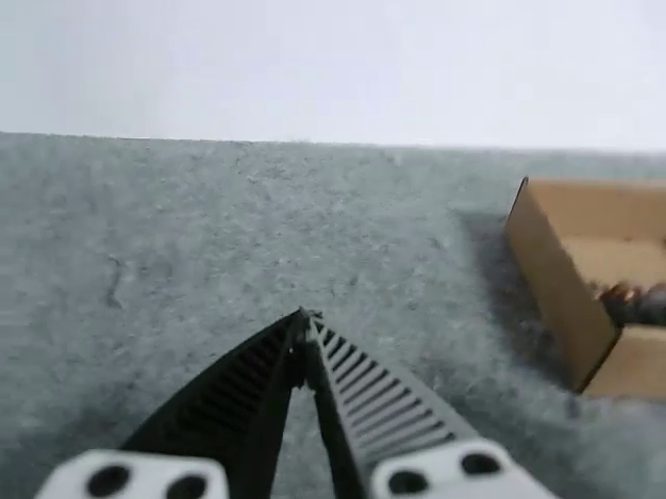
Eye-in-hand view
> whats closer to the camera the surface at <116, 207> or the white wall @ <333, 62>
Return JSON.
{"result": "surface at <116, 207>"}
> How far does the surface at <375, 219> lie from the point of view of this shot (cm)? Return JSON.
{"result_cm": 36.0}
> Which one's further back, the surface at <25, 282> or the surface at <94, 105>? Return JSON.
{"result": "surface at <94, 105>"}
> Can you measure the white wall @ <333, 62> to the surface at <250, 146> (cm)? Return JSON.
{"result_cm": 10.6}
